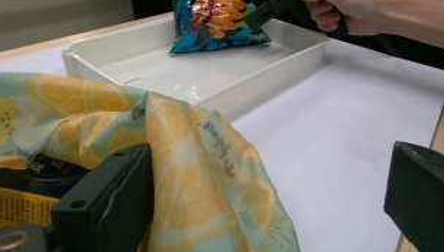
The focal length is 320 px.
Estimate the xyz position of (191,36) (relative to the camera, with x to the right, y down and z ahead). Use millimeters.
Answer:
(-43, -127, 461)

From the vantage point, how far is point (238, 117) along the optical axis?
13.65 inches

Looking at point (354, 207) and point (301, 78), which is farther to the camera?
point (301, 78)

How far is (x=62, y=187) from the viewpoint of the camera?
0.18 metres

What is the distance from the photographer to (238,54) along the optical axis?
19.25 inches

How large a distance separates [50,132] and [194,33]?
1.036ft

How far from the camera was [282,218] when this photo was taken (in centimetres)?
13.9

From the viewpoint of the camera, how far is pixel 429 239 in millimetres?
75

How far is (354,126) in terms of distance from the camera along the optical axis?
34.4 centimetres

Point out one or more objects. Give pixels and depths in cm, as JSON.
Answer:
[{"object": "cloth bag", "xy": [208, 184], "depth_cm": 8.9}]

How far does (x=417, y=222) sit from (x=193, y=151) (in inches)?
2.59

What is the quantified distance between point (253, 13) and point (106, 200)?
0.45 meters

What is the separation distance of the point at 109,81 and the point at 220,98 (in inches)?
4.66

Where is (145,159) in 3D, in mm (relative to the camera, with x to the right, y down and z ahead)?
(-22, 10, 92)

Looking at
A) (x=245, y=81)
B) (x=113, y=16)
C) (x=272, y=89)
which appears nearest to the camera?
(x=245, y=81)

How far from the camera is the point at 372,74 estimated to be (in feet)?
1.51

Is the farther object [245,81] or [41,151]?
[245,81]

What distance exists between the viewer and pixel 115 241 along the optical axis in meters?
0.07
